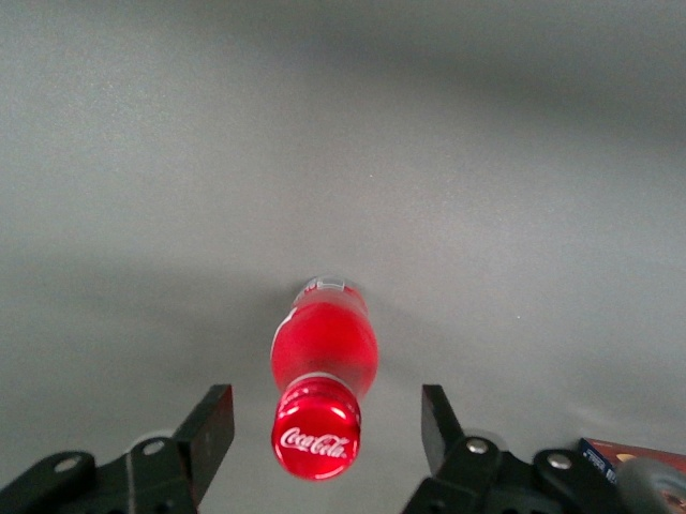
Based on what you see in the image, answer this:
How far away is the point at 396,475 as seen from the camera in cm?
30.5

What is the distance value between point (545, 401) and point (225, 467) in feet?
0.792

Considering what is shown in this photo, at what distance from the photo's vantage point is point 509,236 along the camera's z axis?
0.961ft

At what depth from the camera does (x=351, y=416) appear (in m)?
0.119

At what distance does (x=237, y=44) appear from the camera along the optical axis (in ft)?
0.888

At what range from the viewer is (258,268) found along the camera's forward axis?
0.938 ft

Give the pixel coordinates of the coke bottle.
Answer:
[323,369]

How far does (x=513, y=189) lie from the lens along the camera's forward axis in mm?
290

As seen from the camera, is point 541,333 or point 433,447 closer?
point 433,447

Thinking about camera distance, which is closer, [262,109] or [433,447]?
[433,447]

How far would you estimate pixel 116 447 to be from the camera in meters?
0.298

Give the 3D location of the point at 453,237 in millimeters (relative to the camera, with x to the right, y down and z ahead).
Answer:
(75, -14, 291)

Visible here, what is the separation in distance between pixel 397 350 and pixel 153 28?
273 millimetres

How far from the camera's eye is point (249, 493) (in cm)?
30.2

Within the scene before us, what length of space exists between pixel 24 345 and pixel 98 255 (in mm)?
83

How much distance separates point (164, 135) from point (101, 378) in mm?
177

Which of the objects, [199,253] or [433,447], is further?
[199,253]

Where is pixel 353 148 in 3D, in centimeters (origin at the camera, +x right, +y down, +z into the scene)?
(0.4, -7.4, 28.1)
